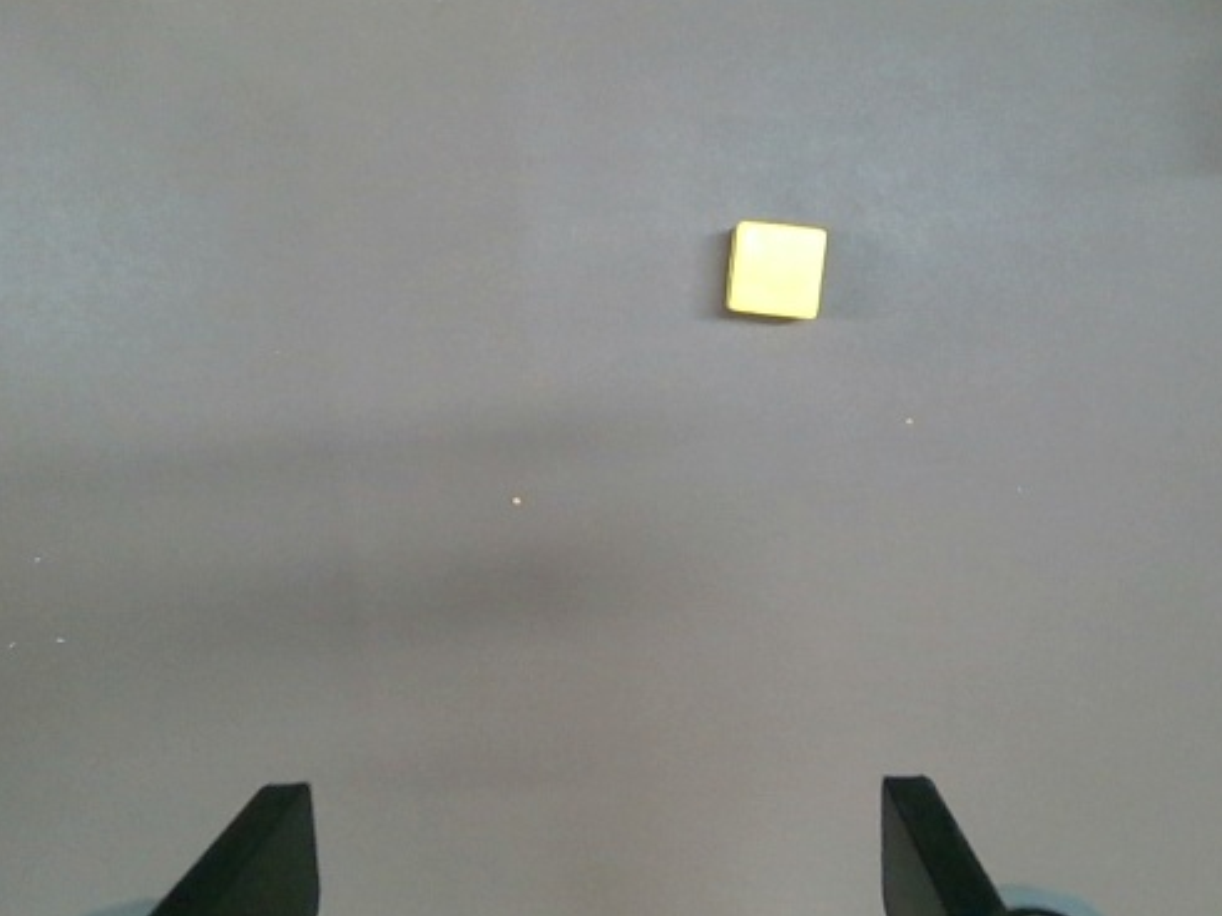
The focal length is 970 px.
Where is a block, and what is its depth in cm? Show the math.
Position in the image: (775, 257)
Edges: (729, 264), (823, 275)
Size in the image = sqrt((823 - 729)**2 + (275 - 264)**2) = 95 px
Physical size ~ 5.2 cm
Distance = focal length * physical size / size in the image = 970 * 5.2 / 95 = 53.1 cm
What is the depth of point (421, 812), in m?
0.637
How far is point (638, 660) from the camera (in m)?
0.618
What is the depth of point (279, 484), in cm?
60.3
